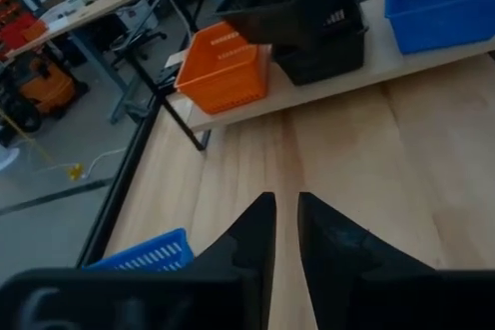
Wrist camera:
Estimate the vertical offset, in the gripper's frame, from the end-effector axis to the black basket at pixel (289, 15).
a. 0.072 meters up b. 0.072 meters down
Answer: a
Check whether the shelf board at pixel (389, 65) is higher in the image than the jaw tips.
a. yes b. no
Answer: a
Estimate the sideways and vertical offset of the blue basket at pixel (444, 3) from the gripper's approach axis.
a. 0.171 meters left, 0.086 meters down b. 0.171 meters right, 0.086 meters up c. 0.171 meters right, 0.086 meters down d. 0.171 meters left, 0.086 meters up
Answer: b
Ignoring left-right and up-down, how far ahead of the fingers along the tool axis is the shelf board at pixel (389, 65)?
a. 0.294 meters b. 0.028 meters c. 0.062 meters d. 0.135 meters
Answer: a
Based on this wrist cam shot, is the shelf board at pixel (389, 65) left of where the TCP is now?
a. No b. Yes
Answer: a
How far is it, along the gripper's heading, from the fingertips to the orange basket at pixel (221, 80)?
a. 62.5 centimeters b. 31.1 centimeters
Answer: b
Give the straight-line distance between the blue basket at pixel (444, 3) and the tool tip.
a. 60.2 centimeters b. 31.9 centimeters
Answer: b
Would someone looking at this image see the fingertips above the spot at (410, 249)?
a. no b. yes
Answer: b
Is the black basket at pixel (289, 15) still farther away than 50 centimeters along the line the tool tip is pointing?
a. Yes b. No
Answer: b
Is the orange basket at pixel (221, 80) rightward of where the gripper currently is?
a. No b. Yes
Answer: a
